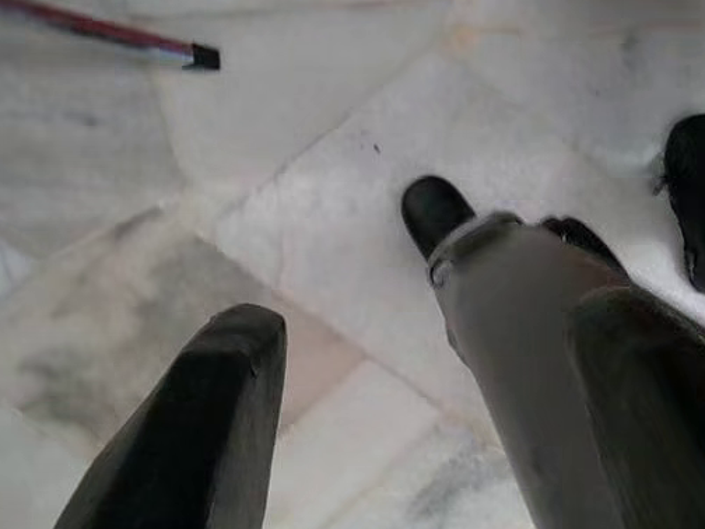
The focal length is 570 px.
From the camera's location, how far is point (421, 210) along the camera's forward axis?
59.1 centimetres

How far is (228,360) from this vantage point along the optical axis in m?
0.074

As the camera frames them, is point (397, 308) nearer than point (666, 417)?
No

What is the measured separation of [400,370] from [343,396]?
73 mm

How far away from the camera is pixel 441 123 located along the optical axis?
60.3 centimetres

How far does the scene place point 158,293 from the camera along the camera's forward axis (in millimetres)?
647

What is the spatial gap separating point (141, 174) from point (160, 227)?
60 mm

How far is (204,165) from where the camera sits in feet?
2.051

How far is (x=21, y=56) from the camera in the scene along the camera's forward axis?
0.628 m

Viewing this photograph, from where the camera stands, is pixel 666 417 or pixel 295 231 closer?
pixel 666 417

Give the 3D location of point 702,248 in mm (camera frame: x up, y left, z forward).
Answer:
(17, -366, 564)

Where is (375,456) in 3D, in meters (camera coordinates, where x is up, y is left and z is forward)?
(-0.225, -0.027, 0.651)

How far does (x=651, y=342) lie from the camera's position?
77 millimetres

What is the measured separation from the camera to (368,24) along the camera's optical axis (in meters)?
0.597

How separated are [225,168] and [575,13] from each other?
0.404 metres

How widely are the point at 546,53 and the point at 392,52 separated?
0.162m

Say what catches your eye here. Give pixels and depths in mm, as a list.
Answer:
- pale marble floor [287, 164]: 619 mm
